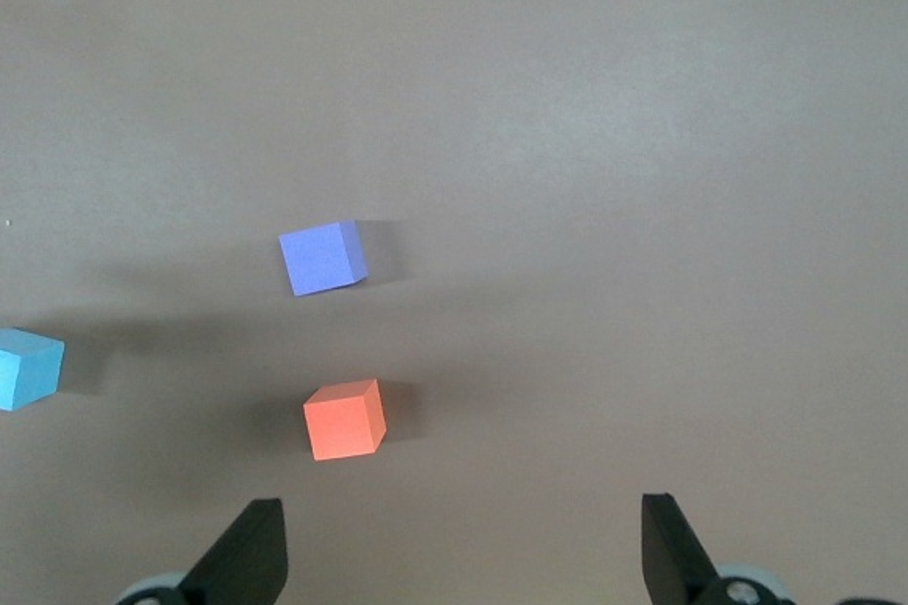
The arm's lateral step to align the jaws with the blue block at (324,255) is 15.6 centimeters left.
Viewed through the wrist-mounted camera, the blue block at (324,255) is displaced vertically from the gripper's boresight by 4.0 centimeters up.
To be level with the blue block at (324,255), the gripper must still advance 41.8 centimeters.
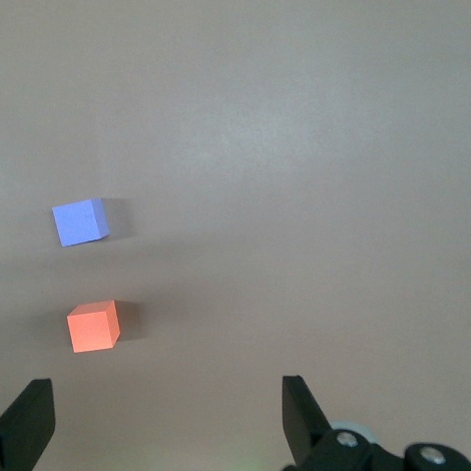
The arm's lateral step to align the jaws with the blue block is 15.0 centimeters left.
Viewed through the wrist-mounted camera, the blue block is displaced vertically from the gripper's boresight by 4.3 centimeters up.
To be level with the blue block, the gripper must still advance 41.6 centimeters.
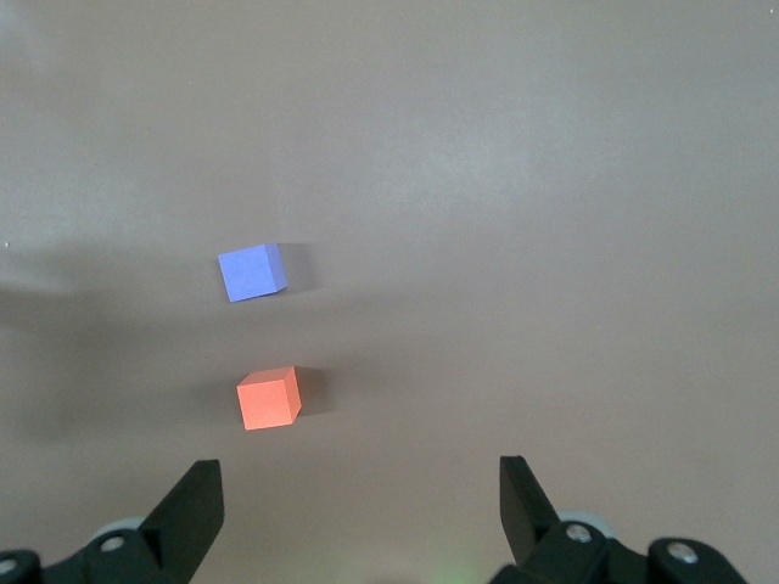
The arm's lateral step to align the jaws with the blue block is 15.6 centimeters left.
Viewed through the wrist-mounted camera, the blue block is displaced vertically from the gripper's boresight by 4.0 centimeters up.
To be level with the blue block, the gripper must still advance 41.8 centimeters.
